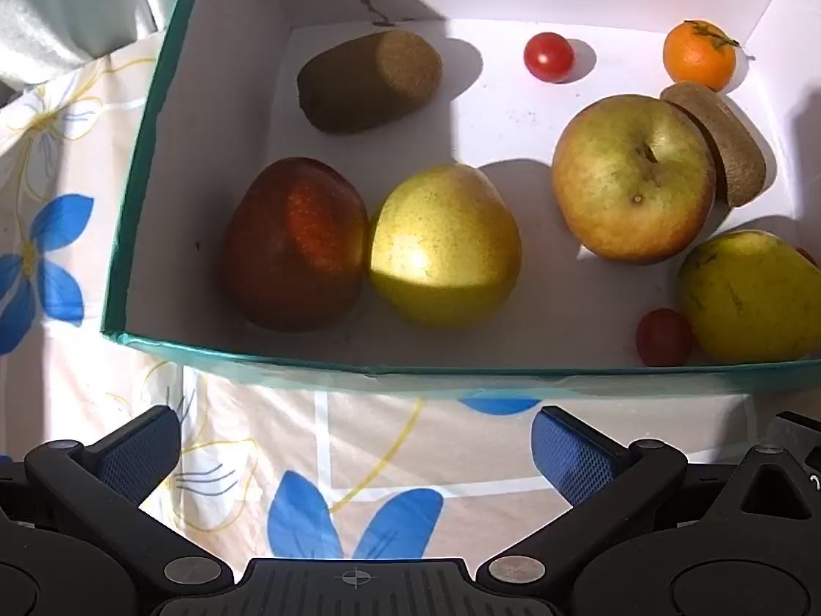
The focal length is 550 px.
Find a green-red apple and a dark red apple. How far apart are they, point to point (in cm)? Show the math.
Green-red apple: at (633, 179), depth ~ 18.4 cm
Dark red apple: at (294, 245), depth ~ 19.3 cm
Gap across the image ~ 12.7 cm
Depth gap = 19.3 - 18.4 = 0.9 cm
Total distance = sqrt(gap across the image**2 + depth gap**2) = sqrt(12.7**2 + 0.9**2) = 12.7 cm
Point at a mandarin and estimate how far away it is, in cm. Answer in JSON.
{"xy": [699, 55], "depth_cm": 21.9}
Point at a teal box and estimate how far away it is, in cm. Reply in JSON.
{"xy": [147, 138], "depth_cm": 16.7}
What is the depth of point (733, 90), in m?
0.243
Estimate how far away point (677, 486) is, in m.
0.078
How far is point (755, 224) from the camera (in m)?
0.222
